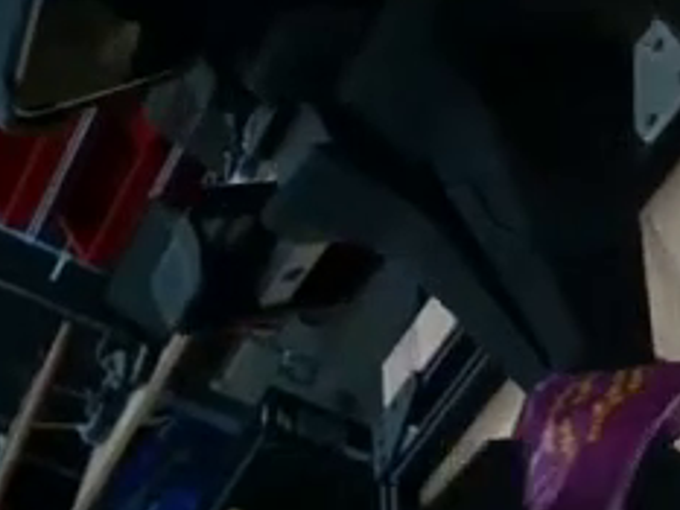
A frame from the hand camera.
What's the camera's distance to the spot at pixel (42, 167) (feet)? 11.5
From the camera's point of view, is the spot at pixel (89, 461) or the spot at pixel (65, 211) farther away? spot at pixel (65, 211)
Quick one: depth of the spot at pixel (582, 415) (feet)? 0.4
